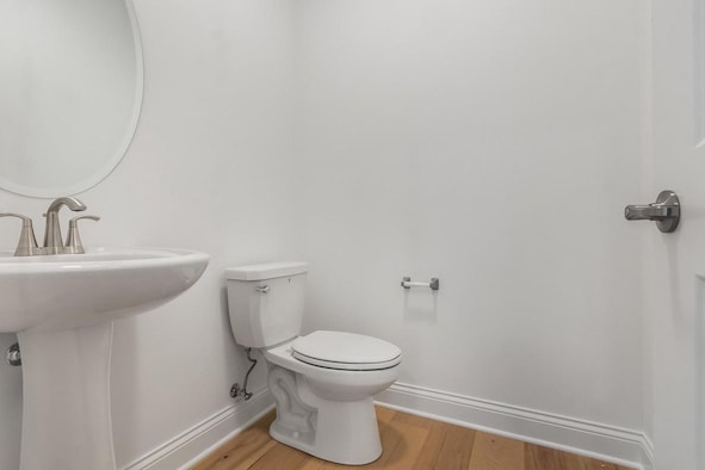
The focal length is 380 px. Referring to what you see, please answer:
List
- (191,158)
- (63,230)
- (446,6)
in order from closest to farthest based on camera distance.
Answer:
(63,230), (191,158), (446,6)

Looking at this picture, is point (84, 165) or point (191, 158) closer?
point (84, 165)

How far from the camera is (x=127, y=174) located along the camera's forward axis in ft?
3.86

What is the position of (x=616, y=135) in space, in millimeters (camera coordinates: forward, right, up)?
(1431, 971, 368)

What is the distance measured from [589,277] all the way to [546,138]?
560 millimetres

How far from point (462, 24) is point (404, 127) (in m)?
0.49

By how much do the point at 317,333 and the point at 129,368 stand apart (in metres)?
0.72

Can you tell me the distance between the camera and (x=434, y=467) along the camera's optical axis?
140 cm

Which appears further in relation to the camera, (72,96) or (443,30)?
(443,30)

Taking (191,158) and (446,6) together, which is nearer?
(191,158)

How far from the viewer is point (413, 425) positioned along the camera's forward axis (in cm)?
168

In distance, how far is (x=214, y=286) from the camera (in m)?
1.51

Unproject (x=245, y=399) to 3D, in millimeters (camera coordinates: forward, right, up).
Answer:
(1639, -462, -703)

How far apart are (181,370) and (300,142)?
1.24 metres

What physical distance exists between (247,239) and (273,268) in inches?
9.0

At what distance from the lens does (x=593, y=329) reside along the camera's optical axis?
1.48m

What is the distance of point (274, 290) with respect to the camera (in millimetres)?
1578

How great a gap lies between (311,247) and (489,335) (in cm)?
95

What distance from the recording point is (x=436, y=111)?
5.69 feet

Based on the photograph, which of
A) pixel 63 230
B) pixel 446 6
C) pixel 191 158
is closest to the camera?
pixel 63 230

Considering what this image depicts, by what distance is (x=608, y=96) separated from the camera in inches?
56.6

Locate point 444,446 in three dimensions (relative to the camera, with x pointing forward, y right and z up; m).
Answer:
(1.53, 0.36, -0.83)

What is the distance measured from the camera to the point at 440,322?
1.73 meters
